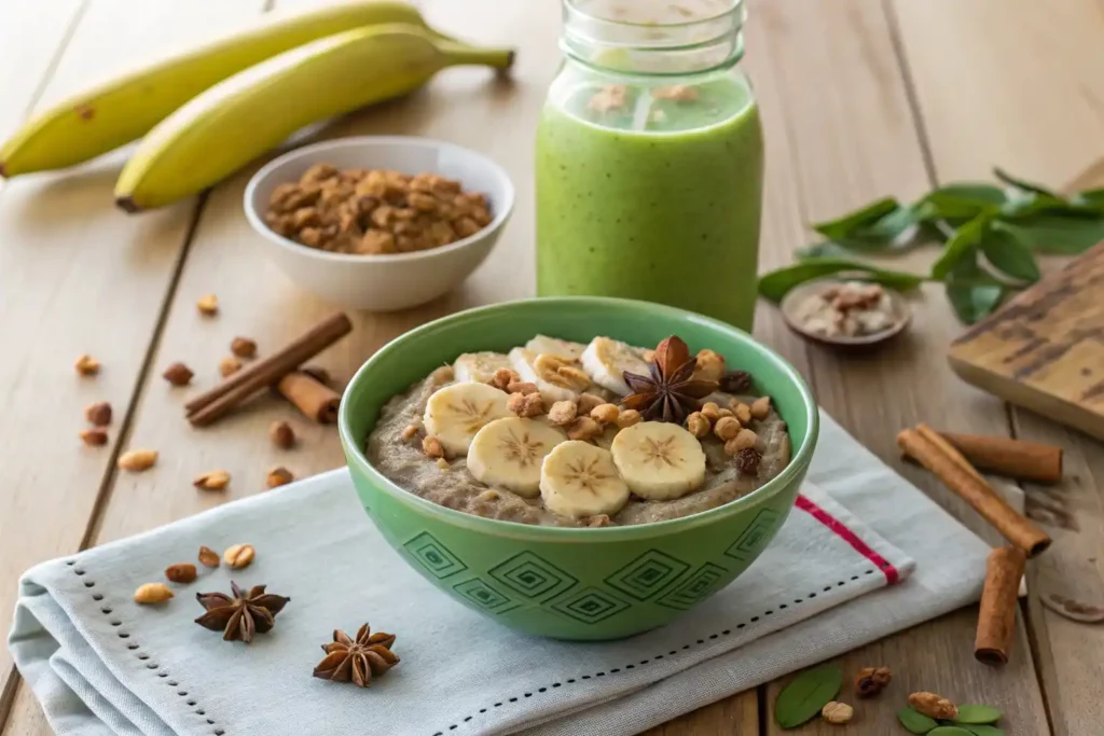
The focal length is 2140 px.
Does a 30 centimeters opening suffice to grasp the green ceramic bowl @ (554, 555) across its width? Format: JSON
Answer:
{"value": true}
Could you tell me the width of the cinnamon stick @ (266, 372) in cm? Format: JSON
Answer:
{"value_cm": 0.9}
For a two-finger grasp, how wide is the yellow banana @ (284, 107) in cm? Format: JSON
Answer:
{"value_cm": 3.2}
Would you say the yellow banana @ (284, 107) or the white ceramic bowl @ (382, 268) is farther from the camera? Format: JSON
Answer:
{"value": "yellow banana"}
What's the real length of the small wooden bowl @ (841, 338), longest dimension in cm? Format: JSON
Answer:
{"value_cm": 5.0}
If I'm looking through this camera, how far away is the green ceramic bowl @ (554, 555) in cm? Format: JSON
Answer:
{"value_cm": 61.0}
